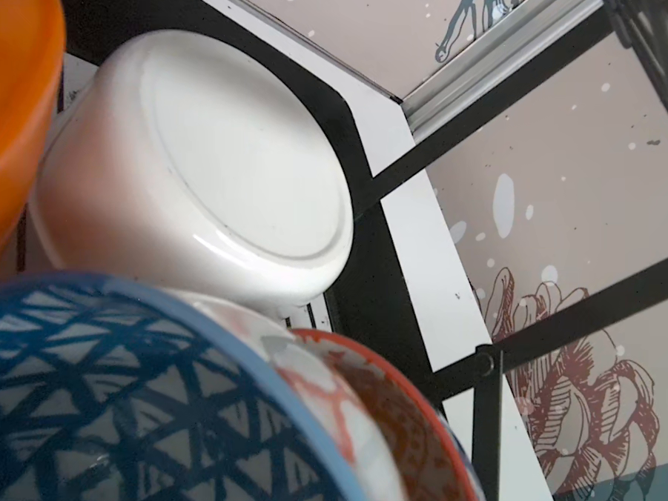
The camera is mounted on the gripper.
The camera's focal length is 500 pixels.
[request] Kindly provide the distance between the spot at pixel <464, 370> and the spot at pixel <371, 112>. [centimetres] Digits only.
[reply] 32.3
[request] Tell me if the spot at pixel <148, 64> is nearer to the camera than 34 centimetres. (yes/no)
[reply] yes
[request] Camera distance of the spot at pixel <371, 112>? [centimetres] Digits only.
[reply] 47.6
